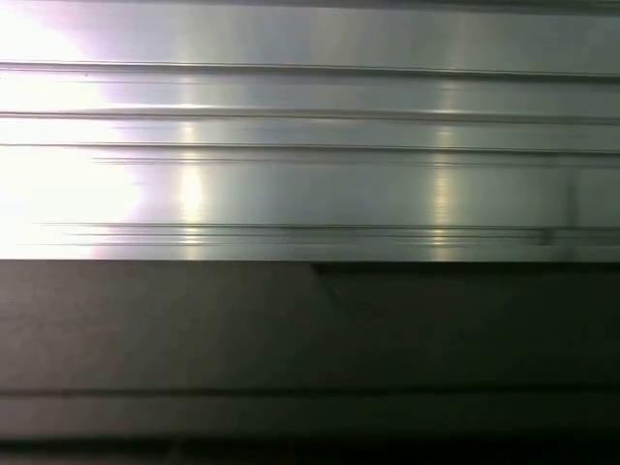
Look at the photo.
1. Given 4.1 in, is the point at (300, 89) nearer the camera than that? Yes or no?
No
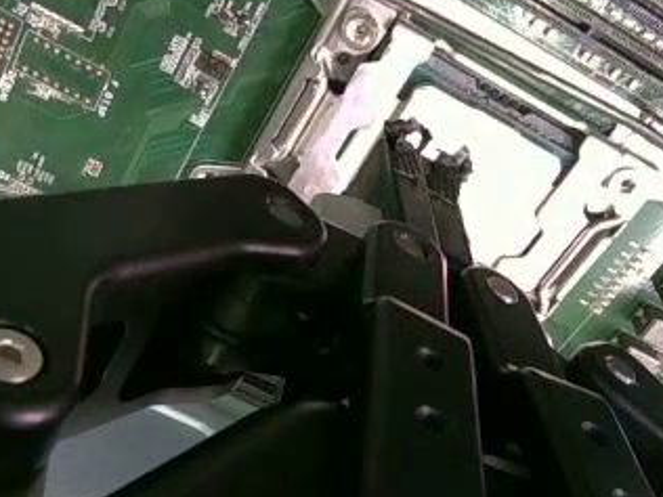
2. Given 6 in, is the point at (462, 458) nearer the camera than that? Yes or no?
Yes
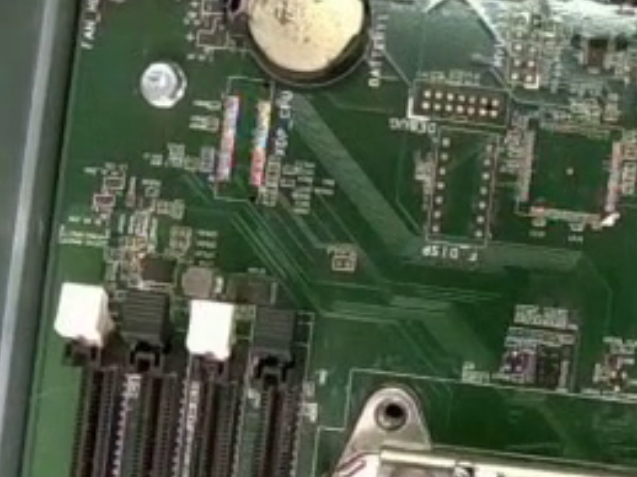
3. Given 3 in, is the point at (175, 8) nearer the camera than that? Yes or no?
No
